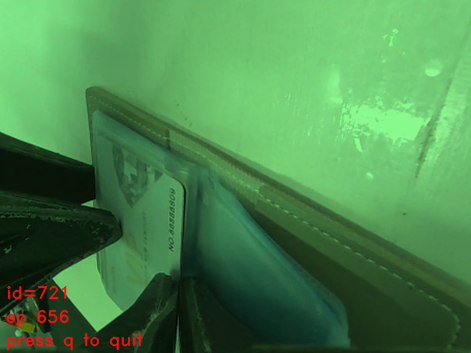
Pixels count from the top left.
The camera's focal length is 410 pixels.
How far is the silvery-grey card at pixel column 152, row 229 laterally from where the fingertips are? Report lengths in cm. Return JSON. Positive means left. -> {"left_cm": 0.9}
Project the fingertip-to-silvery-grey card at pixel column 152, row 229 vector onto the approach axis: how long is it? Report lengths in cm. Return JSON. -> {"estimate_cm": 1.3}
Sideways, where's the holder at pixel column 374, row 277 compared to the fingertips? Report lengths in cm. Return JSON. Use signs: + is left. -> {"left_cm": -4.7}
